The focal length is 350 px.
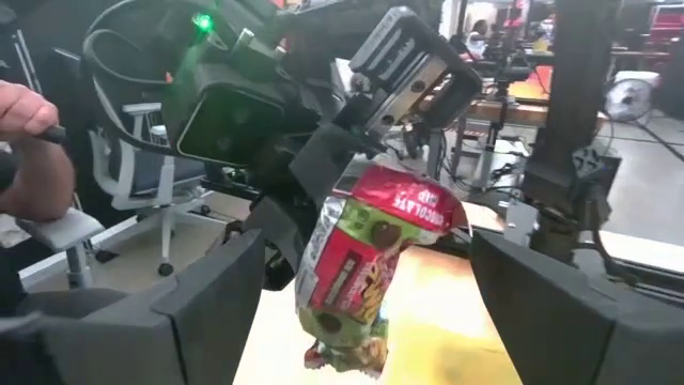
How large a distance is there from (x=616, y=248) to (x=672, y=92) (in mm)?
5239

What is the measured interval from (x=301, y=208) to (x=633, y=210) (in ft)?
10.156

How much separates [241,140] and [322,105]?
0.049 metres

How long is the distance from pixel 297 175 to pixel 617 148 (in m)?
4.664

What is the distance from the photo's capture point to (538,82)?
5.173 feet

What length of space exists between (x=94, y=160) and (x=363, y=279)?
195.9 cm

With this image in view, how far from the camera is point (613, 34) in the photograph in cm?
33.2

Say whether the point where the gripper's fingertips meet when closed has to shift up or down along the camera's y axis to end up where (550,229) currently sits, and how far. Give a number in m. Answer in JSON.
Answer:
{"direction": "down", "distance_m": 0.035}

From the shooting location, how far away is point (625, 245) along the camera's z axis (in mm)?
525

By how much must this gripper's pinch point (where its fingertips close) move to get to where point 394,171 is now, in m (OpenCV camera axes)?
(0.006, -0.024, -0.003)

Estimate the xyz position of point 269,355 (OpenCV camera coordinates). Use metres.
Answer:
(-0.074, 0.173, 0.354)

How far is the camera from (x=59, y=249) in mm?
737

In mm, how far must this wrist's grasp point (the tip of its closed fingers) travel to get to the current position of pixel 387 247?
6

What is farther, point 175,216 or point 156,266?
point 175,216

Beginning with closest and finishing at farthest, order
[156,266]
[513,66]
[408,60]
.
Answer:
[408,60], [513,66], [156,266]

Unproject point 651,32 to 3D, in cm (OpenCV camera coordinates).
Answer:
(377.6, -189.3, 414.5)

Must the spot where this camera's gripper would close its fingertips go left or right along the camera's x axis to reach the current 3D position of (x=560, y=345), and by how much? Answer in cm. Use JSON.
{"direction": "right", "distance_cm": 3.5}

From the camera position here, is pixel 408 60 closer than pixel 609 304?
No

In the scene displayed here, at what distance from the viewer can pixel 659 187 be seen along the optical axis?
2770 mm

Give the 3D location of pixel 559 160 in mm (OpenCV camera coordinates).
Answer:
(259, -33, 404)

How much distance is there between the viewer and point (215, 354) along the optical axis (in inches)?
2.82

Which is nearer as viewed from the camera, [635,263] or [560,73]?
[560,73]

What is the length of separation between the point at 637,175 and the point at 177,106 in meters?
3.909

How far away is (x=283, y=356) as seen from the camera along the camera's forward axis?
1.162 feet

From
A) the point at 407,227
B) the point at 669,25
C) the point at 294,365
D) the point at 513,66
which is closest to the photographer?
the point at 407,227

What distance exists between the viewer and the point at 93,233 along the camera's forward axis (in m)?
0.806

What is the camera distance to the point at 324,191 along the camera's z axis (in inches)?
6.09
